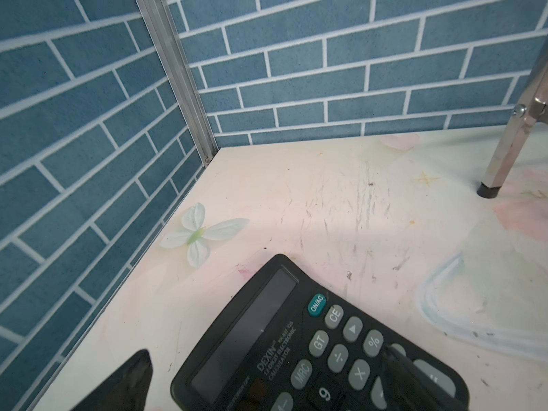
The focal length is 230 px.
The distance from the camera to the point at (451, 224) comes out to 9.4 inches.
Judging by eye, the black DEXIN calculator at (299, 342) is 6.1 inches from the camera.
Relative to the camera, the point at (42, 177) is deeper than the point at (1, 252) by 1.4 inches.
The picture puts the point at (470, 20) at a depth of 12.5 inches.
